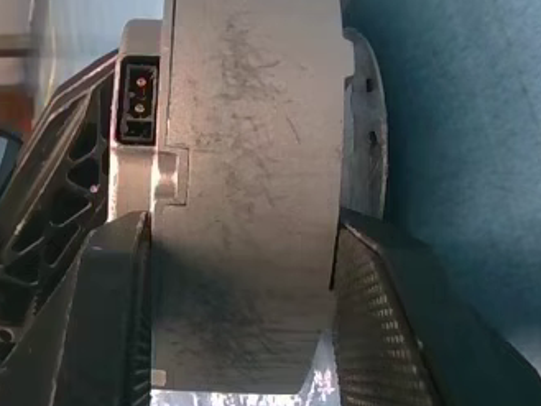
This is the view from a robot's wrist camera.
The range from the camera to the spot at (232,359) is 101 mm.
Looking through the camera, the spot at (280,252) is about 92 mm away.
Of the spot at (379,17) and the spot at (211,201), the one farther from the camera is the spot at (379,17).
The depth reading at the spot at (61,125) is 130 mm.
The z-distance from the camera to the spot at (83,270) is 76 mm.
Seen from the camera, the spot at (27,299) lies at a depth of 162 mm.
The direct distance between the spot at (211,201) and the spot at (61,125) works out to 55 mm.
